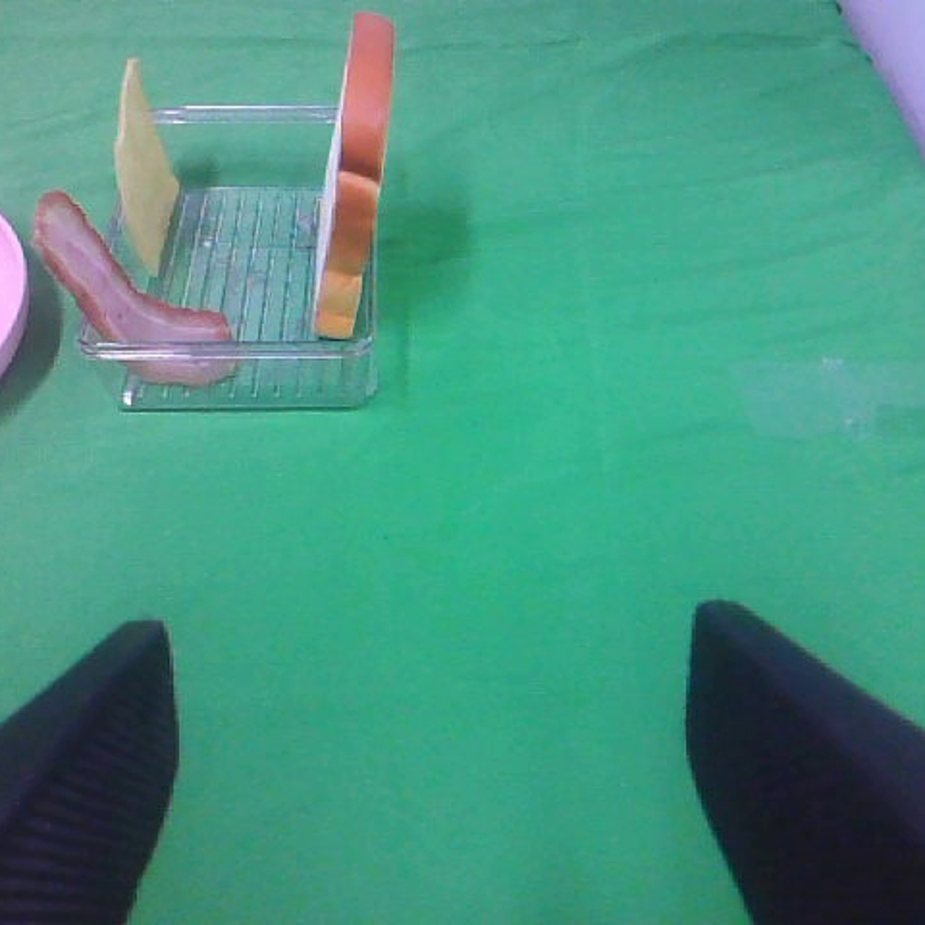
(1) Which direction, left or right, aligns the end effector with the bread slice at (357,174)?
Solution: Left.
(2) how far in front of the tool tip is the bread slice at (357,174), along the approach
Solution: 13.1 in.
